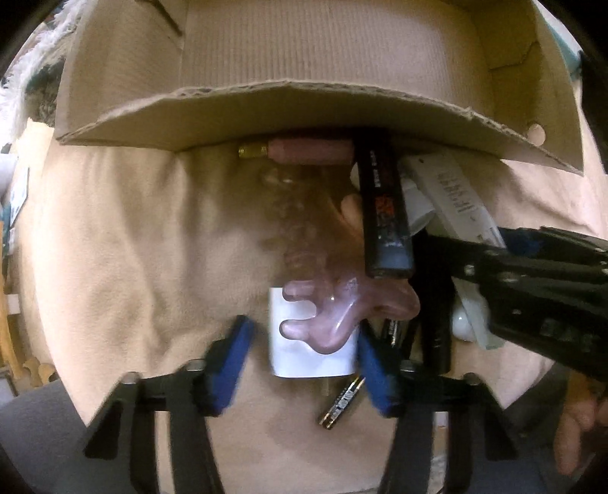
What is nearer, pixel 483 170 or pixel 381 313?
pixel 381 313

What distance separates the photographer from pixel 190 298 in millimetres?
105

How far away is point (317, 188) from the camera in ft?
0.370

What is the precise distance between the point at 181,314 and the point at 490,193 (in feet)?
0.703

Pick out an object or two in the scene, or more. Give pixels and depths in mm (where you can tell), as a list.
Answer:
- open cardboard box [304, 110]
- loose battery [342, 402]: 108 mm
- black stick-shaped case [383, 212]: 83 mm
- furry blanket [22, 76]
- pink tube [307, 152]: 101 mm
- white plug adapter [304, 361]: 96 mm

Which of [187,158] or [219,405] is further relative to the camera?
[187,158]

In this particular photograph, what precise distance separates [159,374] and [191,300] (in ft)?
0.166

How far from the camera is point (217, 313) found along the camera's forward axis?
106 mm

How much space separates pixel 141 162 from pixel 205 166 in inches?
1.76

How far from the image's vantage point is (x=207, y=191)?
0.355 ft

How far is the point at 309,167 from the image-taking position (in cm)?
11.3

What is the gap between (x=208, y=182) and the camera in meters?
0.108

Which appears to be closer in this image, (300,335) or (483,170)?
(300,335)

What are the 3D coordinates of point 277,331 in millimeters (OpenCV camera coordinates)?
(-10, 31, 97)

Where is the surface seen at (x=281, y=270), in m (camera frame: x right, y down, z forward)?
(-0.010, 0.006, 0.110)

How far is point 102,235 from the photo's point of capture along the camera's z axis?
0.101 metres

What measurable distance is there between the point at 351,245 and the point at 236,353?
0.069 metres

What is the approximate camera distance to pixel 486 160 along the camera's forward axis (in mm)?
127
